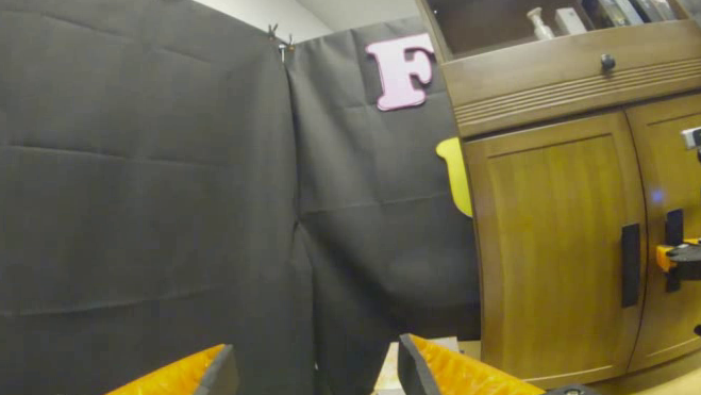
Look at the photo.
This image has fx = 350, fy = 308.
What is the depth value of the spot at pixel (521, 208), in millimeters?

Roughly 474 millimeters.

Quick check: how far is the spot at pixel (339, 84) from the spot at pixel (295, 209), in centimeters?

I get 55.9 centimeters.

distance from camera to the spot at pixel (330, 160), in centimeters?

It's roughly 119.9 centimeters from the lens.

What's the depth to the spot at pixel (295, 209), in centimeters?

119.6 centimeters, roughly.

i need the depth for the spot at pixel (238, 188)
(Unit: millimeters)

I'd estimate 990 millimeters.

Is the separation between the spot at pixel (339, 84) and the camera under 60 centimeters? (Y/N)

N.

